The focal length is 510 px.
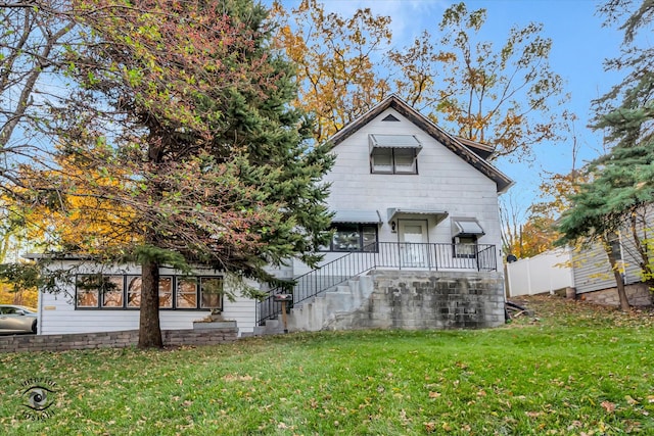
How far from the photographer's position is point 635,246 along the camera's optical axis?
1653cm

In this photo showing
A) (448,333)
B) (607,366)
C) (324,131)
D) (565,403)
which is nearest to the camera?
(565,403)

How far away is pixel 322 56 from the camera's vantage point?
25.6 m

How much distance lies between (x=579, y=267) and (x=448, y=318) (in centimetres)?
726

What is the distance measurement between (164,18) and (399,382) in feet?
20.8

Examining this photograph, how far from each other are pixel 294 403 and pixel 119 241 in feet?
20.1

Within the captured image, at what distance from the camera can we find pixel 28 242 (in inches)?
368

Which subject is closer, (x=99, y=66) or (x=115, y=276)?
(x=99, y=66)

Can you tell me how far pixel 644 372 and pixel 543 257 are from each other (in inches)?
630

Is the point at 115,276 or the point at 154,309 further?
the point at 115,276

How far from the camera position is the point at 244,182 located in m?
10.4

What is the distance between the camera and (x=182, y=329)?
48.8 ft

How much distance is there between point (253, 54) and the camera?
1203 cm

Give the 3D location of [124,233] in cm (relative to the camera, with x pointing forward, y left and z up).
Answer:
(1137, 455, -34)

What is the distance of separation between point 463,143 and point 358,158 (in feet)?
13.9

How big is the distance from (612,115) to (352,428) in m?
9.99

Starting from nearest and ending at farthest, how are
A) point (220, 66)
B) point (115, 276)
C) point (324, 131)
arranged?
point (220, 66) < point (115, 276) < point (324, 131)

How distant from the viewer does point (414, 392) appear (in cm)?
702

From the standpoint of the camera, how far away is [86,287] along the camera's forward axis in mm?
13039

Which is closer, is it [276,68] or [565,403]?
[565,403]

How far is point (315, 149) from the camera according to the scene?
12.4 metres

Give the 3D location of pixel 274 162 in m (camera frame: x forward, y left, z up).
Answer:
(11.79, 1.22, 1.28)

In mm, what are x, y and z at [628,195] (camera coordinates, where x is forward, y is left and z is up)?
(10578, -6296, 469)
